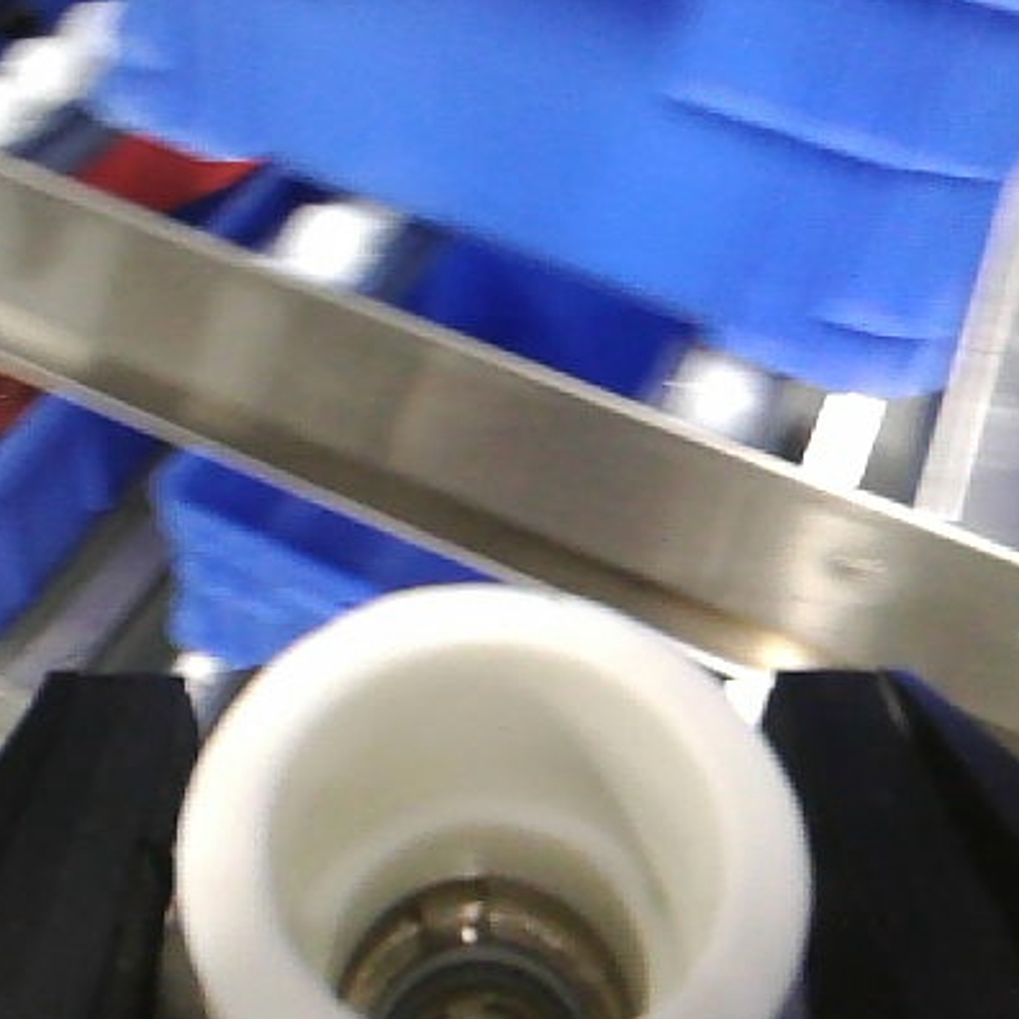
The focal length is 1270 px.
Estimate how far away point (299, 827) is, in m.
0.095
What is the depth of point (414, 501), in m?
0.432
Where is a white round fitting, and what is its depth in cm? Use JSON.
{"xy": [473, 730], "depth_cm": 10.5}
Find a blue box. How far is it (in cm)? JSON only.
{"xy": [737, 80], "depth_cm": 36.7}
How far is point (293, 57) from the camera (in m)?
0.426
